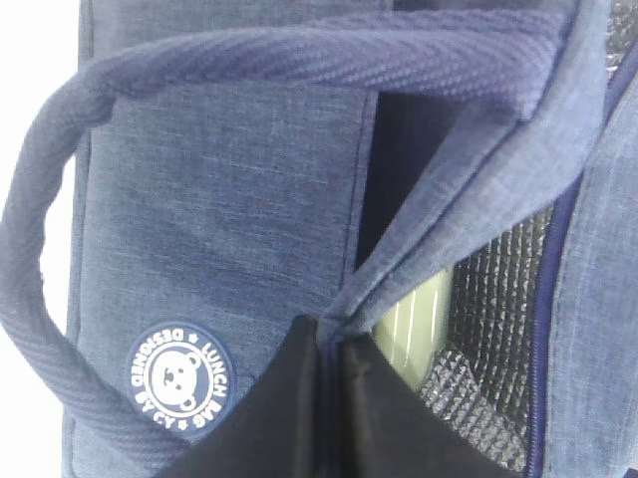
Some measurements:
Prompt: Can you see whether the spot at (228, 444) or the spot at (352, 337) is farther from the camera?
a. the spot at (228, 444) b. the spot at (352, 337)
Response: b

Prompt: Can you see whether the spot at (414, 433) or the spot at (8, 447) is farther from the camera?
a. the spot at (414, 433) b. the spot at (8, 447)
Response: b

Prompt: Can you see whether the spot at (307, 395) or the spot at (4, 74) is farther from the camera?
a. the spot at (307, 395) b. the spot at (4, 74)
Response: b

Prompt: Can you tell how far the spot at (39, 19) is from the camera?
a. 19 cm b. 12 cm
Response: a

